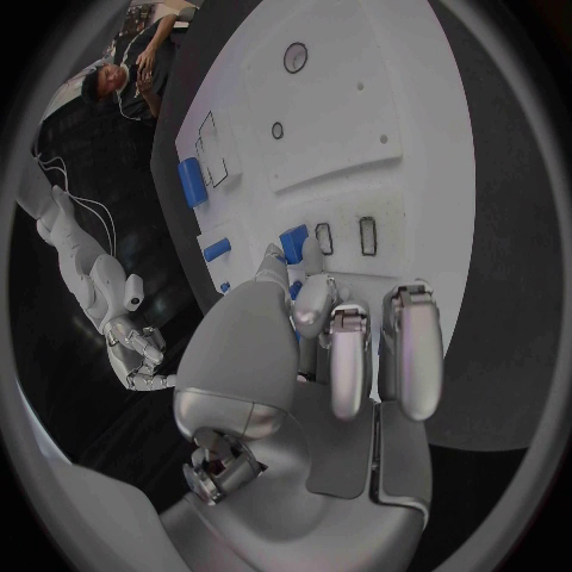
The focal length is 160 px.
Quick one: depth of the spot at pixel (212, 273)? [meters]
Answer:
Roughly 0.285 meters
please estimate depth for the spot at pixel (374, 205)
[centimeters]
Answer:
Roughly 9.6 centimeters
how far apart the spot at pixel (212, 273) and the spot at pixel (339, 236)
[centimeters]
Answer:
Roughly 24.4 centimeters
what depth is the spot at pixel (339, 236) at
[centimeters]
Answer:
Roughly 12.2 centimeters
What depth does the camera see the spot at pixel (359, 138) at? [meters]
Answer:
Roughly 0.082 meters
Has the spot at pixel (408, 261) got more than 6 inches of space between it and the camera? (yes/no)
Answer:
No
